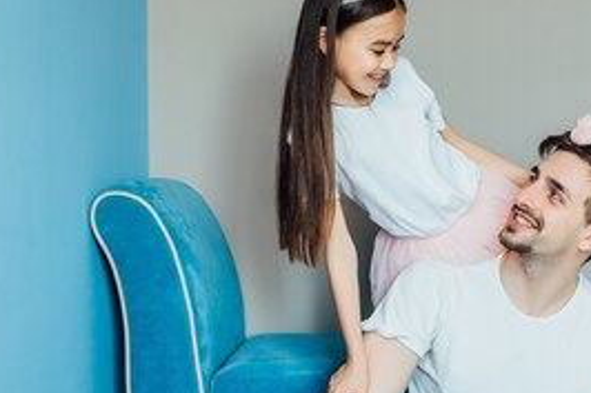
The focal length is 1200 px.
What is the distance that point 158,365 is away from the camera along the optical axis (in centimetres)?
244

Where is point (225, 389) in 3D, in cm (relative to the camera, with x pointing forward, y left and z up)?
(242, 14, -39)

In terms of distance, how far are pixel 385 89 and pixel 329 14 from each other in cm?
23

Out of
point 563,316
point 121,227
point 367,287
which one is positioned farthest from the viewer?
point 367,287

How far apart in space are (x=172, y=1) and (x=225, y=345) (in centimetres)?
87

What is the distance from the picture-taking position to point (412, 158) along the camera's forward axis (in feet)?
7.64

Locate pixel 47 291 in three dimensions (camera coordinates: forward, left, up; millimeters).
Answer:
(2233, 442, -174)

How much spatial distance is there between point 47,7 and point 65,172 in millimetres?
306

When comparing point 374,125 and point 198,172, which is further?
point 198,172

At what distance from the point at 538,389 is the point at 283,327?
991 millimetres

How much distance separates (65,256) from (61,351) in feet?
0.59

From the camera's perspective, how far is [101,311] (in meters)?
2.53

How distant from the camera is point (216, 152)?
2930 millimetres

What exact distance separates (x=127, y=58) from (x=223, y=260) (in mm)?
507

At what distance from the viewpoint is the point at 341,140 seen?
232 centimetres

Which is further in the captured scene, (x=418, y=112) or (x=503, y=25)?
(x=503, y=25)

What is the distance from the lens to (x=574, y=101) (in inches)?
110

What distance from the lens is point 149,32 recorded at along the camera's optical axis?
2942 mm

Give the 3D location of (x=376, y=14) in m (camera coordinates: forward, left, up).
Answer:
(2.20, -0.15, 0.33)

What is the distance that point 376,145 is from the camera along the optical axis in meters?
2.32

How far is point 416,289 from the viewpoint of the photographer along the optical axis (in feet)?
6.95

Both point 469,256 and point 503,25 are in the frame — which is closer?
point 469,256

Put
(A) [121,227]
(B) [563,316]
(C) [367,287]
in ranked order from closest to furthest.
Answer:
1. (B) [563,316]
2. (A) [121,227]
3. (C) [367,287]
